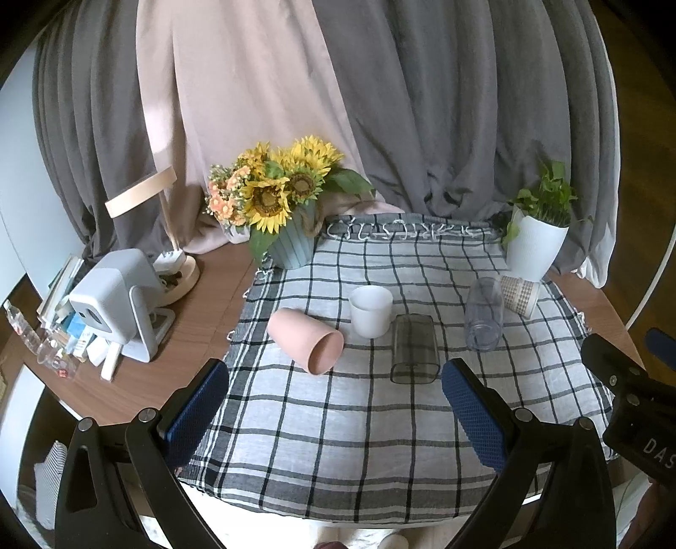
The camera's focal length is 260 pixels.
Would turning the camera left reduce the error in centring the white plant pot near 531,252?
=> No
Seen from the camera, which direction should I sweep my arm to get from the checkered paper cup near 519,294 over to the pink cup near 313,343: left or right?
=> Left
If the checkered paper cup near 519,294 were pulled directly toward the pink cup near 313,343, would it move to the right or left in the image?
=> Left
